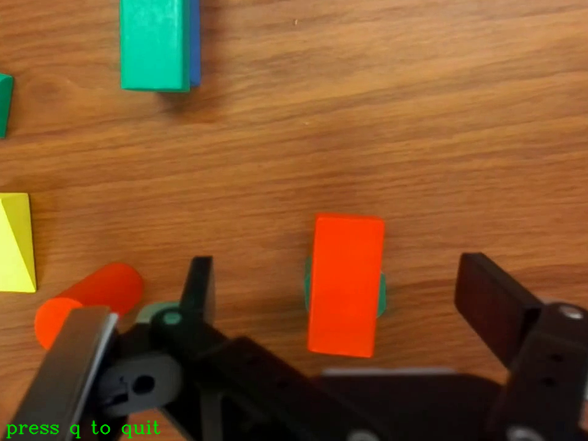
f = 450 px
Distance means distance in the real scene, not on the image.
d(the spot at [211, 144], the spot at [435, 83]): 121 mm.
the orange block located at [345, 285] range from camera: 193 mm.
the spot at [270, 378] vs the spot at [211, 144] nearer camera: The spot at [270, 378].
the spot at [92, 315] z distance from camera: 108 mm.
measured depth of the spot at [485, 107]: 235 mm.
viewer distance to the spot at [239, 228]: 253 mm.
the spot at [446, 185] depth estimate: 242 mm.
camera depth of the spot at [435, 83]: 234 mm.
